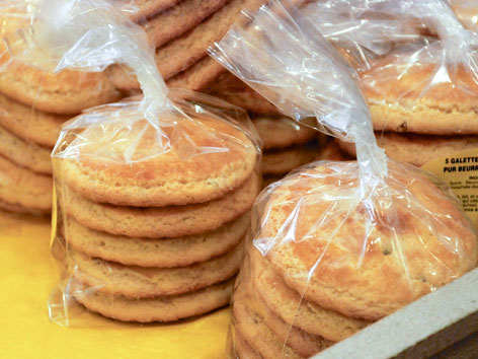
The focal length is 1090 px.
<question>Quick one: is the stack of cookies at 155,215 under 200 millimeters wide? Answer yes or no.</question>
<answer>yes</answer>
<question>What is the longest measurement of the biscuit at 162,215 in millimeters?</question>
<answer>End to end, the biscuit at 162,215 spans about 92 millimeters.</answer>
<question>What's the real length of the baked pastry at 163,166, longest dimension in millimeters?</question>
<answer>Judging from the image, the baked pastry at 163,166 is about 100 millimeters long.</answer>
